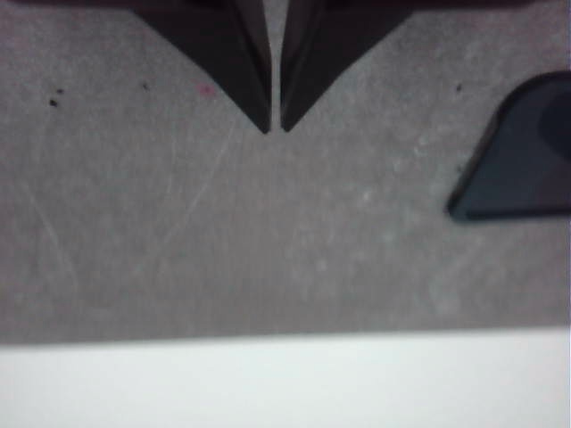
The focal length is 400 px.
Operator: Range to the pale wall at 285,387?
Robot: 63.8 cm.
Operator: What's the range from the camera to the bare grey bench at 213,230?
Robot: 38.2 cm.
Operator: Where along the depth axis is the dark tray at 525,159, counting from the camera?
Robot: 30.7 cm.
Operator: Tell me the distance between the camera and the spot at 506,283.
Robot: 50.5 cm.
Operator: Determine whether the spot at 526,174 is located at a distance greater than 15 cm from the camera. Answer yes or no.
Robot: Yes.
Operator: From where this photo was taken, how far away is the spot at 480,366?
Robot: 65.1 cm.
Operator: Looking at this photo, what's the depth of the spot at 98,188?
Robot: 32.5 cm.
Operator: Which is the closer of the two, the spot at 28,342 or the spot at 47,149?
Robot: The spot at 47,149.
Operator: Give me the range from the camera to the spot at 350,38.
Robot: 7.4 cm.
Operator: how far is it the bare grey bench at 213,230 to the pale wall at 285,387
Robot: 37.1 cm.
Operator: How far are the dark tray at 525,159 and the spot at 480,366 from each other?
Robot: 46.9 cm.
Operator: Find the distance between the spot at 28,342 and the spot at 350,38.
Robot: 74.6 cm.
